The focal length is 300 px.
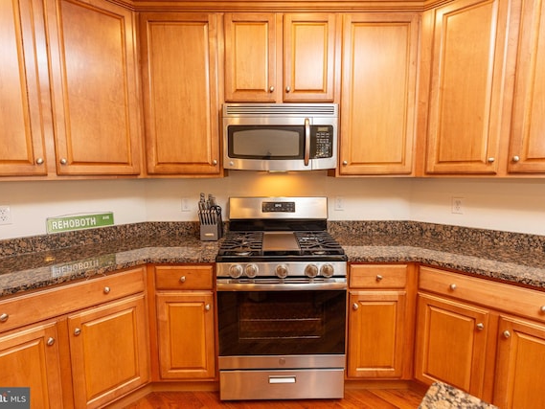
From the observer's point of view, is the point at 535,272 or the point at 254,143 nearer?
the point at 535,272

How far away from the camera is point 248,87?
188 centimetres

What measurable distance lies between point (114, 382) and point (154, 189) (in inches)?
50.1

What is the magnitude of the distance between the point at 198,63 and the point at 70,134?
84 cm

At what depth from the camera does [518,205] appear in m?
1.83

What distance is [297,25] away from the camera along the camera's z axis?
1.84 m

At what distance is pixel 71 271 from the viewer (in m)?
1.45

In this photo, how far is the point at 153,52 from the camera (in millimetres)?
1833

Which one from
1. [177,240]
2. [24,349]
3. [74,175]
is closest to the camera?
[24,349]

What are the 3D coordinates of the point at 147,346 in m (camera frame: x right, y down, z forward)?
(-0.73, 0.83, 1.74)

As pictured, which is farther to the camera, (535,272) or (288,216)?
(288,216)

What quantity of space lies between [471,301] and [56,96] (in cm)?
238

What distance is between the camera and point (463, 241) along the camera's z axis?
2006 millimetres

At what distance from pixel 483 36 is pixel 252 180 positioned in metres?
1.61

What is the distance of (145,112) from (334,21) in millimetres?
1305

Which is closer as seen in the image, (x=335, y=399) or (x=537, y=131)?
(x=537, y=131)

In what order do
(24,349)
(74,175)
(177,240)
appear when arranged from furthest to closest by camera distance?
1. (177,240)
2. (74,175)
3. (24,349)

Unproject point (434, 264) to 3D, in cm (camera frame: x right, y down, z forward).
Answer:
(89, 33, 164)

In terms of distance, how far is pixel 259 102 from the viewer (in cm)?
188

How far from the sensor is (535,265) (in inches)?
59.0

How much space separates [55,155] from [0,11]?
67 cm

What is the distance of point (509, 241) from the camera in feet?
6.09

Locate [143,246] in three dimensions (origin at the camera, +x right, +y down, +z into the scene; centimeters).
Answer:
(-83, 27, 191)
